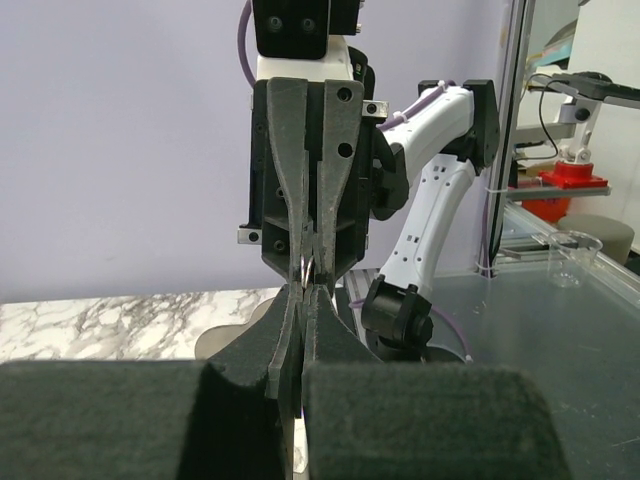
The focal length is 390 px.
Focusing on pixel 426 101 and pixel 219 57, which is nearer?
pixel 426 101

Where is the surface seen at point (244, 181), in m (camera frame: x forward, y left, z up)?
(0.759, 0.153, 0.122)

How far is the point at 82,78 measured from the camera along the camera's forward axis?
66.9 cm

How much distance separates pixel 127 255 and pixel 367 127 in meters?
0.725

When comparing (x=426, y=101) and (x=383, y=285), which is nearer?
(x=426, y=101)

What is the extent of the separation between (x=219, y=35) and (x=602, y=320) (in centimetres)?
81.8

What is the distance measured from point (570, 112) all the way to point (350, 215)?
30.30 inches

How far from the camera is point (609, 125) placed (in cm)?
256.8

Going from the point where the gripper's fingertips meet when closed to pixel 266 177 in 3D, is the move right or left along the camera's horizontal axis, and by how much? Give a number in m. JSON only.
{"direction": "left", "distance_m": 0.025}

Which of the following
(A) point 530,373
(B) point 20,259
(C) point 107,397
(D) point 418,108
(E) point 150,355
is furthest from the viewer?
(B) point 20,259

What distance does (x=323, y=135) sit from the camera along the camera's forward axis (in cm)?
20.1

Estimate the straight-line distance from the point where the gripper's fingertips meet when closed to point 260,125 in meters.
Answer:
0.115

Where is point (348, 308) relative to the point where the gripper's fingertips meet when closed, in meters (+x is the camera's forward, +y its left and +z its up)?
(0.594, -0.054, -0.101)

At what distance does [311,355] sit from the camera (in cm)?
8.2

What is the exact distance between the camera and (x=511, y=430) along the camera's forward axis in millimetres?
30

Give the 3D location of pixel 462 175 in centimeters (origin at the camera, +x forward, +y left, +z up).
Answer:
(51.6, -18.4, 9.1)

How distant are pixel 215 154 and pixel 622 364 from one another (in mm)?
752

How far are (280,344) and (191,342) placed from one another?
634 mm

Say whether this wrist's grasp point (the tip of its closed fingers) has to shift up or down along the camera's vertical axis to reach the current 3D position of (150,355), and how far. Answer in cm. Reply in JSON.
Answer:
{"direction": "down", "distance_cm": 16.2}

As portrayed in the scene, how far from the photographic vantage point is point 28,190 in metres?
0.740

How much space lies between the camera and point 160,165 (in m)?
0.737

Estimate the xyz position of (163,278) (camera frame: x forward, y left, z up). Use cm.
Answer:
(83.1, 34.0, -7.2)

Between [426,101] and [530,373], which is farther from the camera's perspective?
[530,373]

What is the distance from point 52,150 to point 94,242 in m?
0.189

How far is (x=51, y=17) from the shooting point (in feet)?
2.064

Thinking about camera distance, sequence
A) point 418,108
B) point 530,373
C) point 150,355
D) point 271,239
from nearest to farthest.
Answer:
1. point 271,239
2. point 418,108
3. point 530,373
4. point 150,355

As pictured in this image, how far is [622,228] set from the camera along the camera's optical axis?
2164 mm
